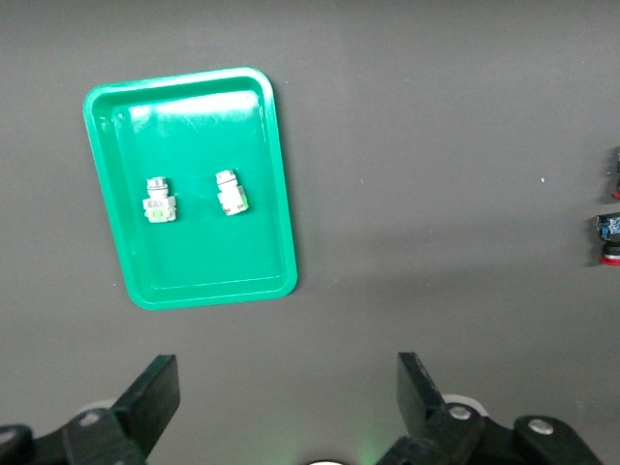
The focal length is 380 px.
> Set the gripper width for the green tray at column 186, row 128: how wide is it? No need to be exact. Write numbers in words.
ten inches
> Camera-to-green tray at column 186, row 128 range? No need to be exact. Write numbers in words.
twenty-one inches
